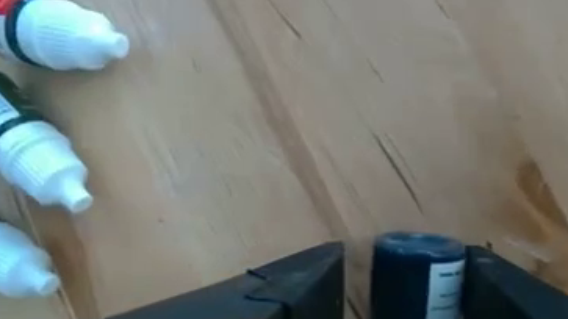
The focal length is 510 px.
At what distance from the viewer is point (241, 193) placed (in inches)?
4.40

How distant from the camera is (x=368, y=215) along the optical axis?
0.329ft

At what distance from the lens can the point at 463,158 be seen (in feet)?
0.302

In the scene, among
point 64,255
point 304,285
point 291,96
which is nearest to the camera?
point 304,285

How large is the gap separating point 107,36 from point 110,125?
20 mm

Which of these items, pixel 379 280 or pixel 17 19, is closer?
pixel 379 280

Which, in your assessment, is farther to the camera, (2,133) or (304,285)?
(2,133)

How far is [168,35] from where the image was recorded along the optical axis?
0.117 meters

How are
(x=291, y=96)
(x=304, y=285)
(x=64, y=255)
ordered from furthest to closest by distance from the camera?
(x=64, y=255) > (x=291, y=96) > (x=304, y=285)

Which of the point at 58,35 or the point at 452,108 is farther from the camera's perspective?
the point at 58,35

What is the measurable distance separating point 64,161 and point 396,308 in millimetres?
81

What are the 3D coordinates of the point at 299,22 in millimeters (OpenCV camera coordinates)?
(4, -28, 105)

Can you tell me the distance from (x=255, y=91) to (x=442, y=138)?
40mm

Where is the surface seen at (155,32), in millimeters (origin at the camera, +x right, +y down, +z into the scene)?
(-28, -28, 119)

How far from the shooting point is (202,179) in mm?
115

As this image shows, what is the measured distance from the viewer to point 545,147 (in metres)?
0.086

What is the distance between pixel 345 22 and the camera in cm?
10.1

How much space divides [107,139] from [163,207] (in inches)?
0.84

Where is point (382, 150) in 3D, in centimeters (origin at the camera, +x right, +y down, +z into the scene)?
(2.0, -0.2, 9.9)

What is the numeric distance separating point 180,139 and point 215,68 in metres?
0.018

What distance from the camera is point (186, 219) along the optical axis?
0.118m

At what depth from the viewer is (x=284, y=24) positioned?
0.106 metres

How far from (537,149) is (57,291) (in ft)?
0.385
